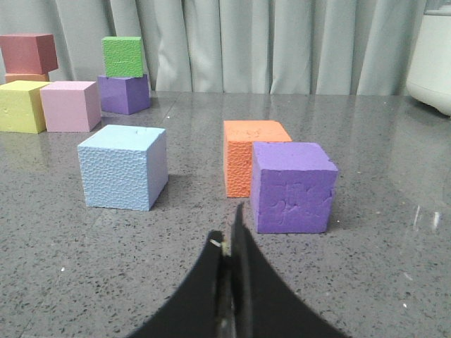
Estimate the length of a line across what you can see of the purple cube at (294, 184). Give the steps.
Physical span ≈ 7.9 cm
Opposite edges: (294, 142), (294, 232)
Span in pixels = 232 − 142 = 90 px
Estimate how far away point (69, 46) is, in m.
0.728
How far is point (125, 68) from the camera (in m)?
0.583
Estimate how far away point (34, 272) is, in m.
0.240
